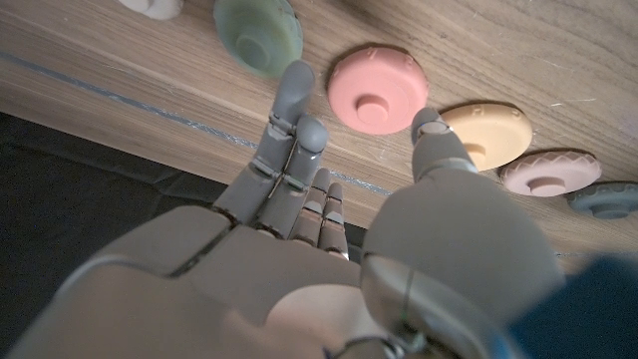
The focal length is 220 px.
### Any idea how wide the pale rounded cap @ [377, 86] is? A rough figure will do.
8 cm

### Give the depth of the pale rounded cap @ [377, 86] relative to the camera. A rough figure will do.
17 cm

